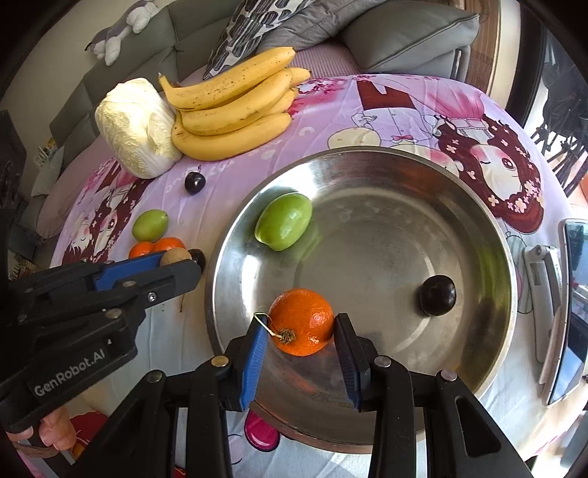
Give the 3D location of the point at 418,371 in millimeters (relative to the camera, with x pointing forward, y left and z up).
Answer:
(133, -88, -81)

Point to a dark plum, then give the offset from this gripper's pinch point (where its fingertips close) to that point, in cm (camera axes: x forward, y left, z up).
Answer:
(437, 295), offset (0.3, -9.4, 1.2)

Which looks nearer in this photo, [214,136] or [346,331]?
[346,331]

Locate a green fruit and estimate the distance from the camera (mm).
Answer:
(283, 221), 173 mm

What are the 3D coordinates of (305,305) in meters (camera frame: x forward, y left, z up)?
(0.113, -0.004, -0.024)

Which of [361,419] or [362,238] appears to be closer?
[361,419]

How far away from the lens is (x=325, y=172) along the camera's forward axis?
0.196 m

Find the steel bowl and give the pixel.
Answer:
(367, 157)

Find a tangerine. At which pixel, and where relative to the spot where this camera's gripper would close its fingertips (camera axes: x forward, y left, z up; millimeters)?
[301, 320], offset (-20, -1, 6)

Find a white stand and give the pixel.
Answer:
(547, 290)

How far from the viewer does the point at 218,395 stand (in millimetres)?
62

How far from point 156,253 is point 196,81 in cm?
69.1

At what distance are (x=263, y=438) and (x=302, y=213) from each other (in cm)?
18.2

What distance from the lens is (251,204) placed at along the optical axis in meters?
0.188

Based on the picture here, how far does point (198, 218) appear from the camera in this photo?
0.237m

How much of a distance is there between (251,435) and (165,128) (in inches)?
14.47

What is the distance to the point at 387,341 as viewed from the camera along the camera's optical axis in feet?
0.488

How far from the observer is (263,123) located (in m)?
0.252

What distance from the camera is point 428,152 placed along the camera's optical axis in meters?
0.195

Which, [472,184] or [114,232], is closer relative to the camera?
[472,184]

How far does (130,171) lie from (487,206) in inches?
18.52

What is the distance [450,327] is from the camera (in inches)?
5.42
